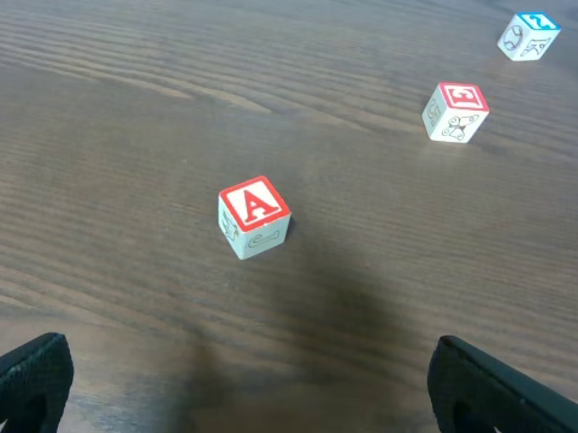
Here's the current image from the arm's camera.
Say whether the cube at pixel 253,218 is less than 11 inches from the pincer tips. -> yes
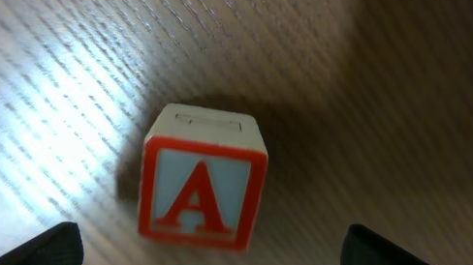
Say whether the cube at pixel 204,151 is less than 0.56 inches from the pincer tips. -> no
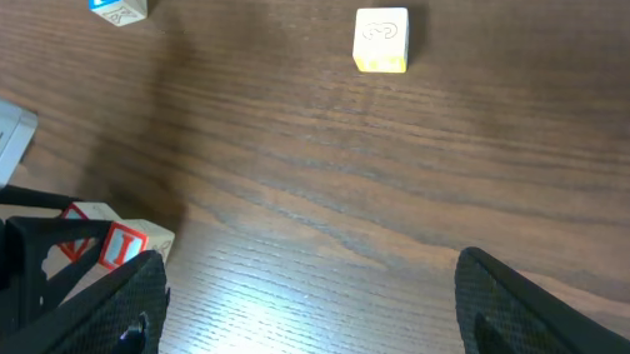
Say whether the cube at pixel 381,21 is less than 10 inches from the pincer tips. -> yes
